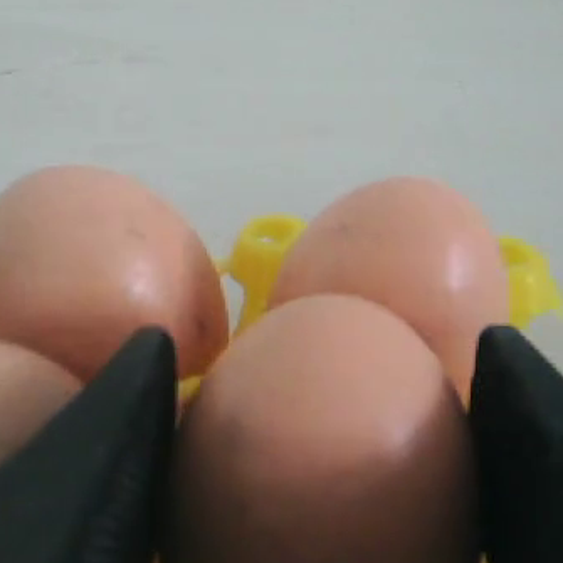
**How far would my fingertips travel in a straight line to get to the held egg located at <321, 473>? (in metres)**
0.028m.

